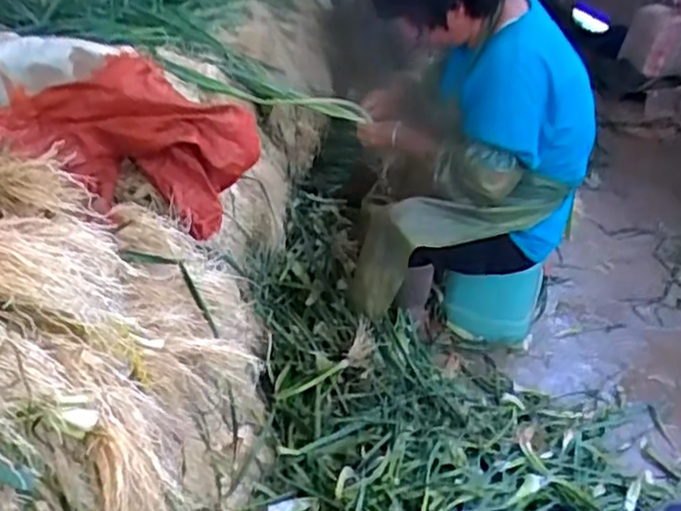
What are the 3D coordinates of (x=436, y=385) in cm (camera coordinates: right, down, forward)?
(22.0, 29.8, 161.3)

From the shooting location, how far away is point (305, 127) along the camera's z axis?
231.9cm

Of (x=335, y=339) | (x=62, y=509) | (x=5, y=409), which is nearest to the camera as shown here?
(x=5, y=409)

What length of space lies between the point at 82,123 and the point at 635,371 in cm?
144.0

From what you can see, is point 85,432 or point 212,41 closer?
point 85,432

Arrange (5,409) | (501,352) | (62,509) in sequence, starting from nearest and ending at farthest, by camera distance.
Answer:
(5,409) → (62,509) → (501,352)

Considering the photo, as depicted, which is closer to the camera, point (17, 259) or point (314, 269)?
point (17, 259)

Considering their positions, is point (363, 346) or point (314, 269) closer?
point (363, 346)

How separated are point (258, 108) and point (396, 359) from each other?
30.27 inches

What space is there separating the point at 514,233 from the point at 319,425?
61.7 cm

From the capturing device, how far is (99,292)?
0.58 metres

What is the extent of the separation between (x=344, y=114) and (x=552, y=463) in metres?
1.08

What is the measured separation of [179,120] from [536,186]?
935mm

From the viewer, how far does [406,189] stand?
5.862 feet

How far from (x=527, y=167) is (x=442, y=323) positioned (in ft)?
1.77

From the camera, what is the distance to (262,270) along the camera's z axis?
176.0 cm

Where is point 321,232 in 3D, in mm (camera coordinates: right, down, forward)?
(-55, -66, 1979)

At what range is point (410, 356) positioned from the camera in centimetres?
161.2

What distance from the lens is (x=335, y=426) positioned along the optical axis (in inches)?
57.60

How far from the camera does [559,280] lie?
2.10 m

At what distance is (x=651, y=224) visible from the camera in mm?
2461

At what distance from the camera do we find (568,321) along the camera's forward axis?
1.93 m

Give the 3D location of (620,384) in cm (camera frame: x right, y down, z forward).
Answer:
(66.1, 30.5, 167.5)
